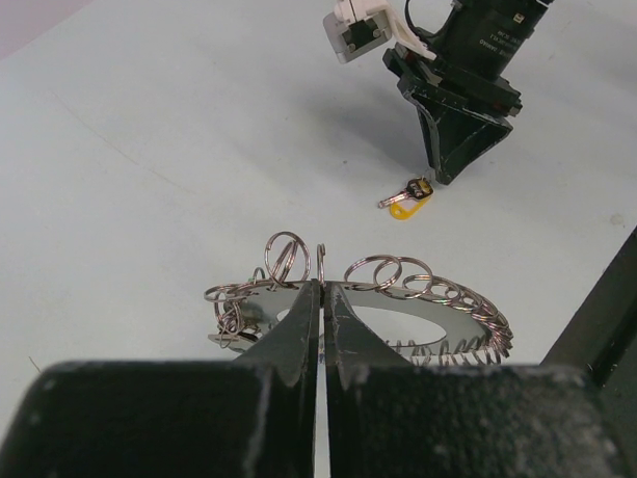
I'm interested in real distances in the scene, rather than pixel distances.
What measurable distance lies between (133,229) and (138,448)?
0.423 meters

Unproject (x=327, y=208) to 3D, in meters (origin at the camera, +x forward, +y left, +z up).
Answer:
(0.403, -0.009, 0.030)

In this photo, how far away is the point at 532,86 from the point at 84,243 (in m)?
0.505

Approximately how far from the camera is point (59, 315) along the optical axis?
0.383m

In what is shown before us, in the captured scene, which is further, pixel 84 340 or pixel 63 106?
pixel 63 106

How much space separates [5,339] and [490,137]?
471 millimetres

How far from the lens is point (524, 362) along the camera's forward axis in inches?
12.81

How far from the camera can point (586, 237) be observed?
365mm

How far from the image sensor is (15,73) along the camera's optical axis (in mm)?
529

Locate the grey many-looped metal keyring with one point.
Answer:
(391,273)

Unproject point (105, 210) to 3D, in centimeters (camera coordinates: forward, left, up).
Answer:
(42.8, 22.3, 3.0)

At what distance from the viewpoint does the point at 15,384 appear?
359mm

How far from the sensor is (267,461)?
39 mm

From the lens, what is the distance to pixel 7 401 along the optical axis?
0.354 meters

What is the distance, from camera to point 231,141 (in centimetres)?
44.9

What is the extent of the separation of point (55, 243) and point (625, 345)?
53.4cm

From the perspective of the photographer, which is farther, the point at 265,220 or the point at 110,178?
the point at 110,178

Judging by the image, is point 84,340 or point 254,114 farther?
point 254,114
